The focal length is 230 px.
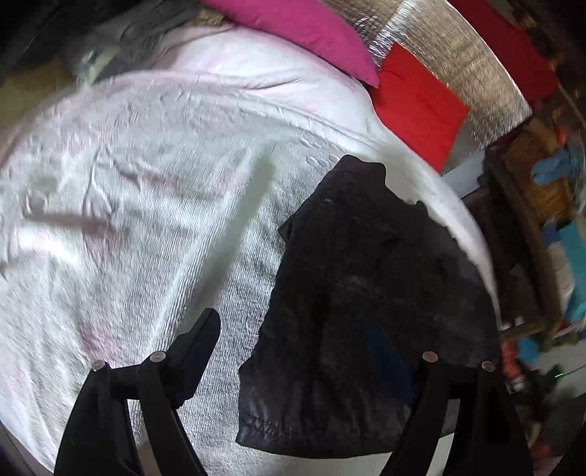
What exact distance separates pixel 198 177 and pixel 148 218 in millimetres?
68

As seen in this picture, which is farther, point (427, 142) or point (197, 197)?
point (427, 142)

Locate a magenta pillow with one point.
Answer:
(303,33)

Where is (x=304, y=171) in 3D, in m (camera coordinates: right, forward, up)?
(0.016, 0.284, 0.107)

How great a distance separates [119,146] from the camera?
0.603ft

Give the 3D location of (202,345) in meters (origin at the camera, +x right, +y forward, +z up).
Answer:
(-0.038, 0.085, -0.040)

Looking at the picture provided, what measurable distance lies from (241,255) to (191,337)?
0.378ft

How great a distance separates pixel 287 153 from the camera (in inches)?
11.22

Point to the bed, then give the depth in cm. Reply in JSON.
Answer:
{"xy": [146, 190], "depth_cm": 18.1}

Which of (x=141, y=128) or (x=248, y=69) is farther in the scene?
(x=248, y=69)

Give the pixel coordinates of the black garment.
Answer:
(366, 293)

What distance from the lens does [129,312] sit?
5.36 inches

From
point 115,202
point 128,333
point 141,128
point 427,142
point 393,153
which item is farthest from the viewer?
point 427,142

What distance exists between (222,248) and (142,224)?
79mm

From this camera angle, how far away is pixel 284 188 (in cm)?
25.0

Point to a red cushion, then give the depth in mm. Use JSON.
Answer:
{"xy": [418, 106], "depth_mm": 632}

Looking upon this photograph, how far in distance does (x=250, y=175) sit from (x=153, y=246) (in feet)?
0.427

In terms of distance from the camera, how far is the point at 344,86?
41.7 cm

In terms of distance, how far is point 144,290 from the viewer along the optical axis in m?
0.148

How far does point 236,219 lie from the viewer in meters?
0.206

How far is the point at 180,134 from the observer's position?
0.731ft
